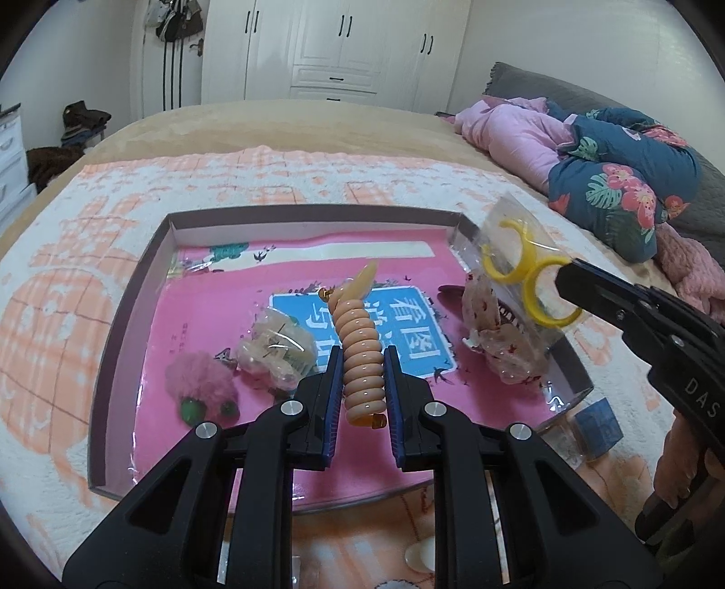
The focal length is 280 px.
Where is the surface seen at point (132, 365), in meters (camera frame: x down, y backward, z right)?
(0.047, -0.124, -0.141)

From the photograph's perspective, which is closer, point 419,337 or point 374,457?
point 374,457

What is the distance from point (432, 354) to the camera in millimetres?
186

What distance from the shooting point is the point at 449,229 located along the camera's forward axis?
0.29 metres

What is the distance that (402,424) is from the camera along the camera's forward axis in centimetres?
7.4

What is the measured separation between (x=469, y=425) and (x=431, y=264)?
8.25 inches

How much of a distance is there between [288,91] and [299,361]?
2.53 meters

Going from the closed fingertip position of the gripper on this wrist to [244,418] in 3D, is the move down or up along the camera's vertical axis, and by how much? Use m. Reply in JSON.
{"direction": "down", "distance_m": 0.037}

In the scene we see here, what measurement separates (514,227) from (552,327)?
5.6cm

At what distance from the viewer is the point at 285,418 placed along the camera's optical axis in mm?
72

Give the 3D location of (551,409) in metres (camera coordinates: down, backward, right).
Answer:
(0.090, -0.158, 0.141)

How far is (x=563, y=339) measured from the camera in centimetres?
17.0

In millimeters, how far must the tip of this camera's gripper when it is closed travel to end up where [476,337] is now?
81

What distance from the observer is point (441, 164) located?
1.828 ft

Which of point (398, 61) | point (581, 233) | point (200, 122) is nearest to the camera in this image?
point (581, 233)

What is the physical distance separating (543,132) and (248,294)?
89.5cm

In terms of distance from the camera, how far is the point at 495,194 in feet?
1.58

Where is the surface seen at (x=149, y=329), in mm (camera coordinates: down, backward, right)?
(29, -154, -150)

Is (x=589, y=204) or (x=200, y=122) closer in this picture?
(x=589, y=204)

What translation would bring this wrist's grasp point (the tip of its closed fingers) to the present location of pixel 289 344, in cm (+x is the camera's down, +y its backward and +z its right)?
(-0.5, -1.2, -3.8)

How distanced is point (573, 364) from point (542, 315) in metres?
0.08

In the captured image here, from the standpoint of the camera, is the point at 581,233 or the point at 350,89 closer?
the point at 581,233

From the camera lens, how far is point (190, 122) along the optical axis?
2.216 ft

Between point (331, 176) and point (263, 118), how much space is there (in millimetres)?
585

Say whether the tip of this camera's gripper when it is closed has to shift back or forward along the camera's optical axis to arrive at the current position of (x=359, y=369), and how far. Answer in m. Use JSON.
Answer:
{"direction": "back", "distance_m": 0.023}

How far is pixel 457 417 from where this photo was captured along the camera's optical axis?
0.236 ft

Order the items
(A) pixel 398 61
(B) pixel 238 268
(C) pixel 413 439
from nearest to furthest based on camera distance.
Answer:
(C) pixel 413 439
(B) pixel 238 268
(A) pixel 398 61
